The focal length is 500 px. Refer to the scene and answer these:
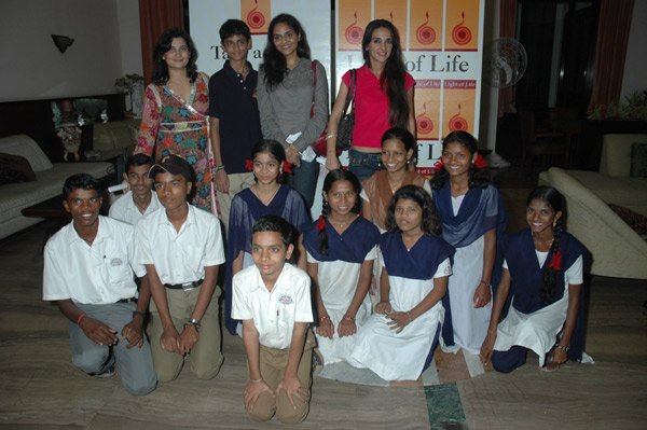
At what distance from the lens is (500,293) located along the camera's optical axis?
2480 mm

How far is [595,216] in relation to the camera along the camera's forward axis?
121 inches

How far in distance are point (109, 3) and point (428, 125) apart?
263 inches

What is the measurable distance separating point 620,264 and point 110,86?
770cm

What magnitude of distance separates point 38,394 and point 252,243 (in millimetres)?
1246

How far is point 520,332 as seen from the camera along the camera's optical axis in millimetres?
2326

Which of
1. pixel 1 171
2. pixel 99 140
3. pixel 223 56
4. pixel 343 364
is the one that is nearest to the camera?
pixel 343 364

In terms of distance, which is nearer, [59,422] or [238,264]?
[59,422]

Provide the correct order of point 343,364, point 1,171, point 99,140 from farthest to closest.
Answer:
point 99,140, point 1,171, point 343,364

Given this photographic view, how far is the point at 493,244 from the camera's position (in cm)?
255

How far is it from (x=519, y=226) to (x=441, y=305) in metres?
2.47

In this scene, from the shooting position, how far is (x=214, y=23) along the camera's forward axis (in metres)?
3.73

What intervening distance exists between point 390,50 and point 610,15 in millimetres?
7477

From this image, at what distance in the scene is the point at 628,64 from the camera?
28.4ft

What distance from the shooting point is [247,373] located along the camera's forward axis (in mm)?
2418

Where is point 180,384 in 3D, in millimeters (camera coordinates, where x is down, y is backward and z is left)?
(783, -2320, 661)

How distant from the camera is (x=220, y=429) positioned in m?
2.00

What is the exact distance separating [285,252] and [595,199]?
2.06m

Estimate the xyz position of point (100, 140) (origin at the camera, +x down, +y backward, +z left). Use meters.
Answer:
(-1.00, -6.76, 3.00)

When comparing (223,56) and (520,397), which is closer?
(520,397)

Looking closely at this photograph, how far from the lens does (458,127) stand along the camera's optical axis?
380 centimetres

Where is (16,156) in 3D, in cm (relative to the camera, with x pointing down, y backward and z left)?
(-58, -497, 304)

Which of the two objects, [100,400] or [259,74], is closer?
[100,400]
